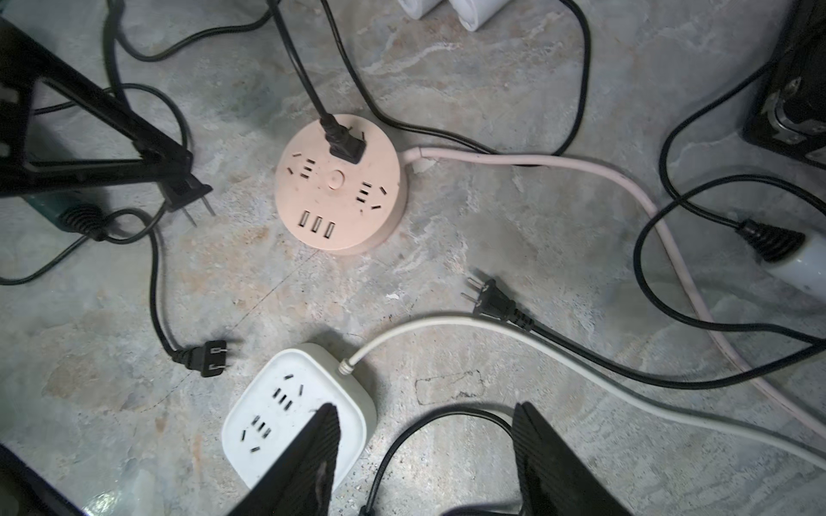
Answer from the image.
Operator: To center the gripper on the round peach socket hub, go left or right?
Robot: left
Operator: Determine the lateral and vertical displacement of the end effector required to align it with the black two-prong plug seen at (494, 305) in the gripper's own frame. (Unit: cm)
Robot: right: 5.6 centimetres, down: 4.5 centimetres
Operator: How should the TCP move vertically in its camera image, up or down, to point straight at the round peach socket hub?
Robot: up
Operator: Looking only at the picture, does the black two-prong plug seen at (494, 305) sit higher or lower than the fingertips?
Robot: higher
